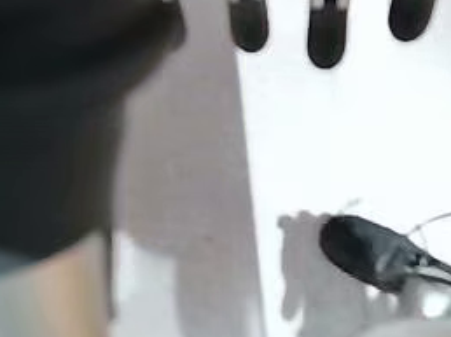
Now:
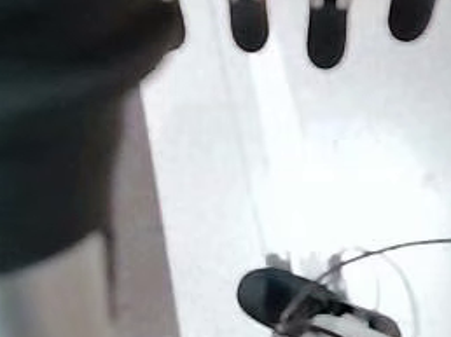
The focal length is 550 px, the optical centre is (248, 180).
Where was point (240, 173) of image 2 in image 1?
[329, 117]
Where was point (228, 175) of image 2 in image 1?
[316, 118]
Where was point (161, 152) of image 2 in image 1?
[249, 89]
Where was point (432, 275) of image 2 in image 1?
out of view
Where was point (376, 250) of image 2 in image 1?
out of view
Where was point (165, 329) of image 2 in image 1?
[241, 266]
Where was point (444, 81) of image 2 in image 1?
out of view
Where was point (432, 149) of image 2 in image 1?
out of view
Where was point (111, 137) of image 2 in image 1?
on the gripper
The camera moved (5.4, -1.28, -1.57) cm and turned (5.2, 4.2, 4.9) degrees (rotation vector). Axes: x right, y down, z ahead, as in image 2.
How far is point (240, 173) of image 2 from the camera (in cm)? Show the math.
Same point in image 1: (329, 117)
Lens distortion: small
Corrected for the turn = (329, 117) rotated by (-5.2, -4.2, -4.9) degrees = (284, 163)
Parallax in x = 284 - 240 = 44 px
Pixels from centre = 284 - 248 = 36 px
Depth = (focal length * move right - pixels from centre * move ahead) / parallax = (550 * 5.4 - 36 * (-1.57)) / 44 = (2970 - (-56.52)) / 44 = 3026.52 / 44 = 68.8 cm
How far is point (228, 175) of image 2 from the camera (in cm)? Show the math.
Same point in image 1: (316, 118)
Lens distortion: small
Corrected for the turn = (316, 118) rotated by (-5.2, -4.2, -4.9) degrees = (272, 165)
Parallax in x = 272 - 228 = 44 px
Pixels from centre = 272 - 248 = 24 px
Depth = (focal length * move right - pixels from centre * move ahead) / parallax = (550 * 5.4 - 24 * (-1.57)) / 44 = (2970 - (-37.68)) / 44 = 3007.68 / 44 = 68.4 cm
